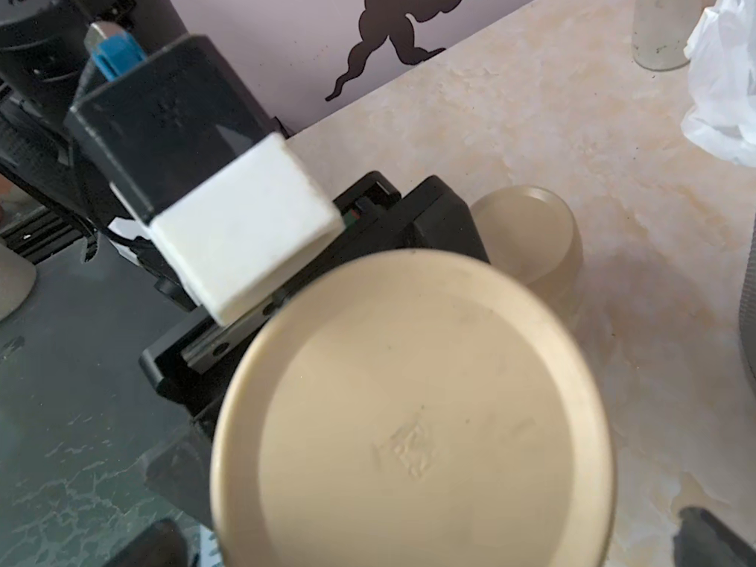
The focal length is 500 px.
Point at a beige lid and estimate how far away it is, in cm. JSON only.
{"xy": [412, 457], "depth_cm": 11.1}
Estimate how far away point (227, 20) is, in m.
0.620
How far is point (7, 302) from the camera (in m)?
0.668
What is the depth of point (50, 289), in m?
0.676
